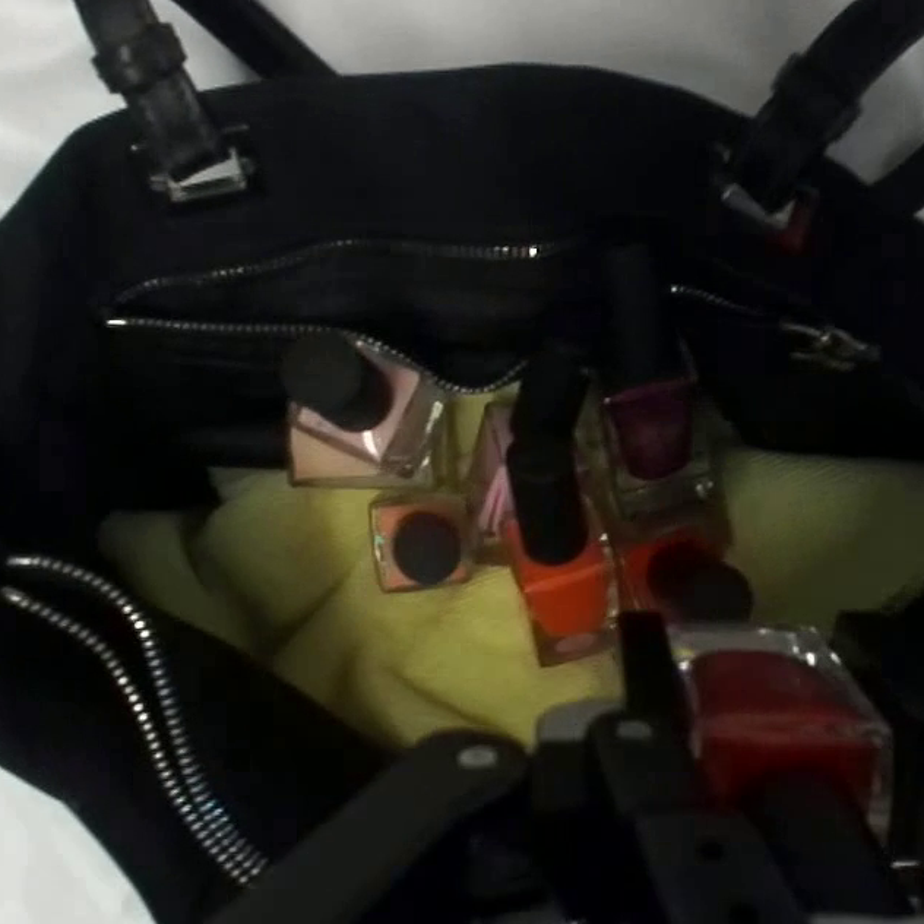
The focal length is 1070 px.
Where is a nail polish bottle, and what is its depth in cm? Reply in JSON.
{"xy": [420, 528], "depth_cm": 28.9}
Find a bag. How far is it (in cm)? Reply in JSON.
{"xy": [388, 206], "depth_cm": 25.6}
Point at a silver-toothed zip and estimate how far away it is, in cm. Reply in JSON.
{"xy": [225, 845], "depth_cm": 22.8}
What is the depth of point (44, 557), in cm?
22.2
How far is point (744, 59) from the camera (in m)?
0.29
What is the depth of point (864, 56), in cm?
21.2
